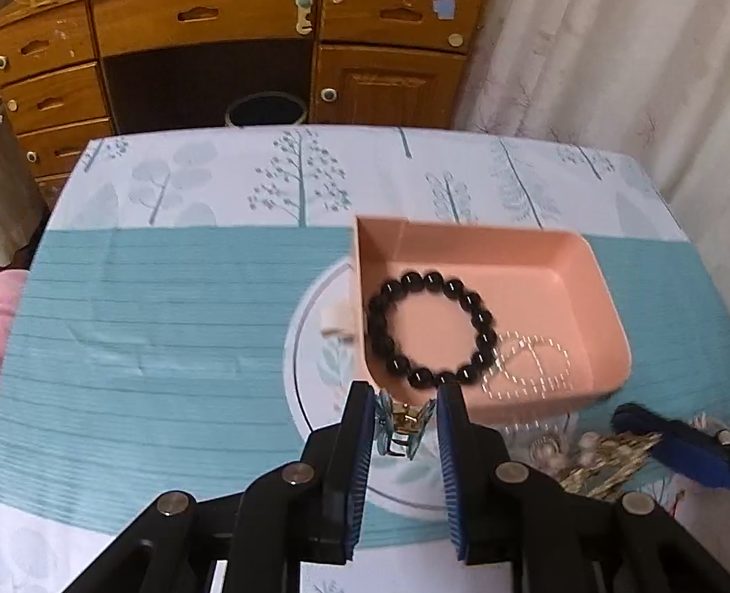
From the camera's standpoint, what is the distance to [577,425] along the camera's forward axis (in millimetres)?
248

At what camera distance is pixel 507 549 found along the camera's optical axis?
0.07 m

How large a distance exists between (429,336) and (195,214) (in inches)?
8.21

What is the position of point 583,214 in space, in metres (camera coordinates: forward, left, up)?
(0.365, -0.215, 0.081)

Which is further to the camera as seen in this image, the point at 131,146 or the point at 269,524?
the point at 131,146

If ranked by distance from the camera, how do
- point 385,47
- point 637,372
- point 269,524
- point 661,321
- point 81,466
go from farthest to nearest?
point 385,47, point 661,321, point 637,372, point 81,466, point 269,524

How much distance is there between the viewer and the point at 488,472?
3.15 inches

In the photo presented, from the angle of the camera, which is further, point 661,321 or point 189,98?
point 189,98

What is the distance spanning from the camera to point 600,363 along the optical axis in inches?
10.09

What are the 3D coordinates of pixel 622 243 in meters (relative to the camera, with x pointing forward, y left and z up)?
(0.350, -0.252, 0.051)

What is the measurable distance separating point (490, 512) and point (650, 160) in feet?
1.83

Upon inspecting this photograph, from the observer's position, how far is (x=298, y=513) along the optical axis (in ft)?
0.24

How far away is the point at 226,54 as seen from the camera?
2.439 feet

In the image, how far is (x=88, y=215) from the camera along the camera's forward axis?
0.30 m

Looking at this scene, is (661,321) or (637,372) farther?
(661,321)

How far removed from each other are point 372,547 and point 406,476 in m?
0.05

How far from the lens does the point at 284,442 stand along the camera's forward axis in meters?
0.23

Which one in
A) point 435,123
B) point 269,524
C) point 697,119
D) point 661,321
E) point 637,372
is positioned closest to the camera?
point 269,524

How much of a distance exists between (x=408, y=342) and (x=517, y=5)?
71.4cm

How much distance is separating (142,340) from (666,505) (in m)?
0.39

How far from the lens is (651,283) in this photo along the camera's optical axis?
0.33m

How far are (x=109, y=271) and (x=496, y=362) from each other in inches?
11.55

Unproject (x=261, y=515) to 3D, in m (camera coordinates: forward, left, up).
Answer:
(0.070, 0.020, -0.041)
